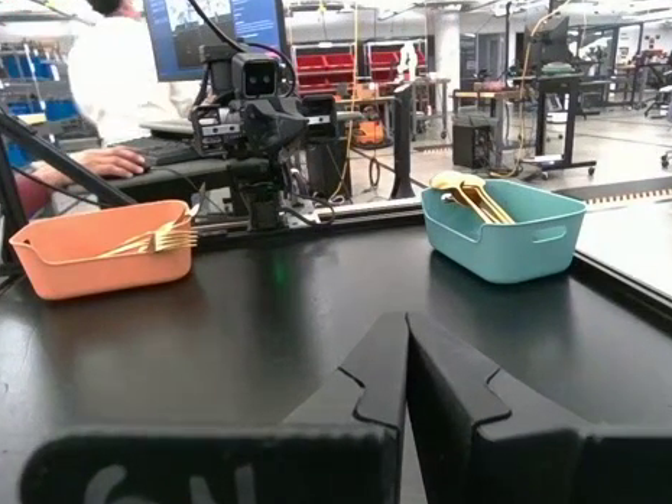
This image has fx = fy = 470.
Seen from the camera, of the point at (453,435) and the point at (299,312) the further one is the point at (299,312).
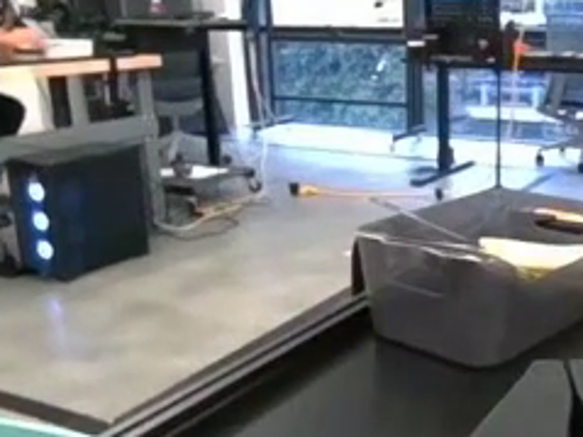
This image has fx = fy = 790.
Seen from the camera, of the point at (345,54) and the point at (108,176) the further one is the point at (345,54).
